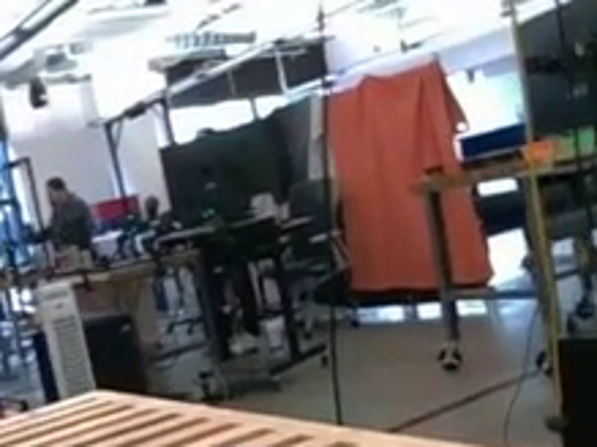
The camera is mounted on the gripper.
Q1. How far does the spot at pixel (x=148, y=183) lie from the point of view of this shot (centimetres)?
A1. 561.8 cm

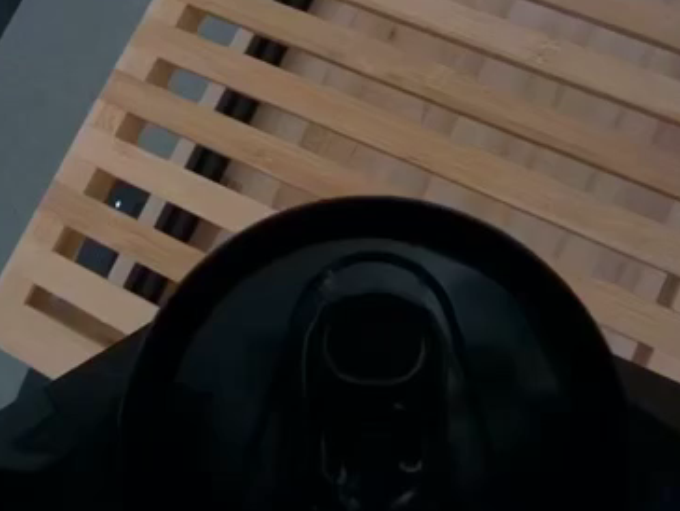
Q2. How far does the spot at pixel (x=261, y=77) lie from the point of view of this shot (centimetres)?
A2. 24.3 cm

